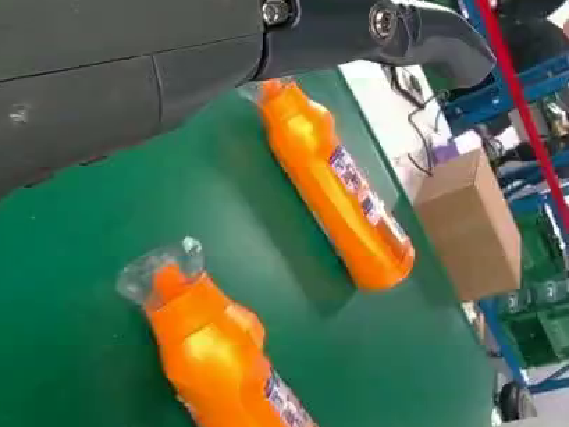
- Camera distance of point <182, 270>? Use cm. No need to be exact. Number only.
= 39
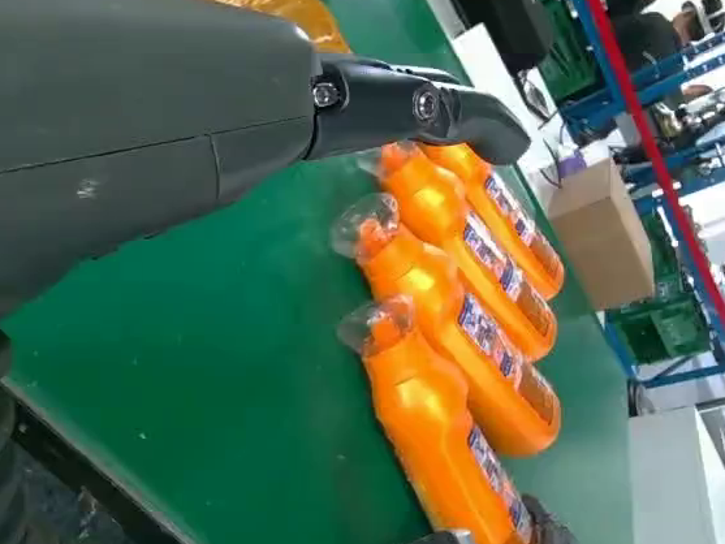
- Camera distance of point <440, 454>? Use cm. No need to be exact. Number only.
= 38
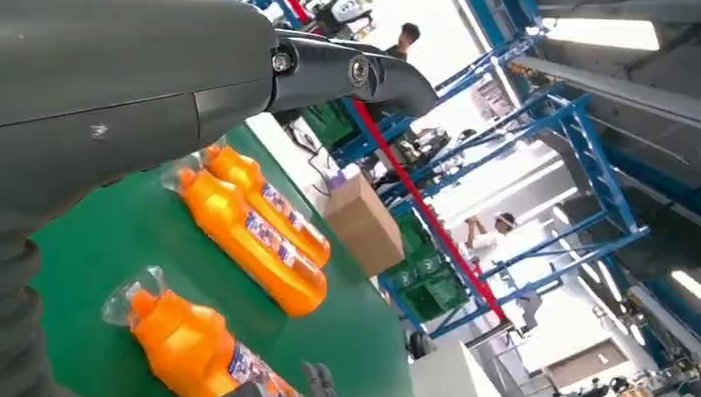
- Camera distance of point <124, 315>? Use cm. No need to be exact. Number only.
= 36
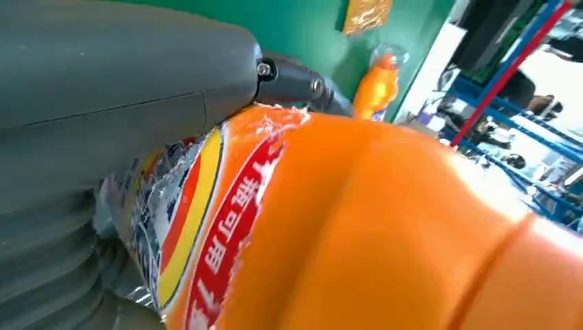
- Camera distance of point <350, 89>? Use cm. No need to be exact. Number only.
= 59
